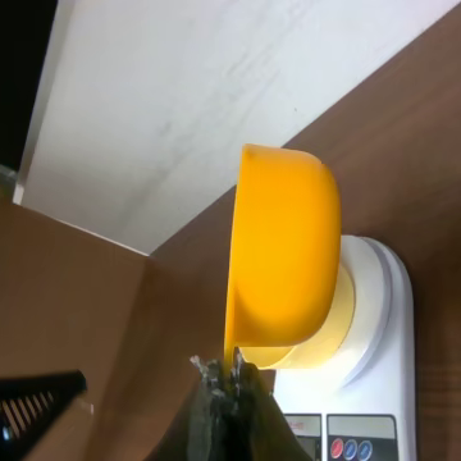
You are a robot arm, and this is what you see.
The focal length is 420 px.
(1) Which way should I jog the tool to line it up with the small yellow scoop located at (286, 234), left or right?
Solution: right
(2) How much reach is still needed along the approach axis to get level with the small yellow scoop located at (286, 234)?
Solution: 0.023 m
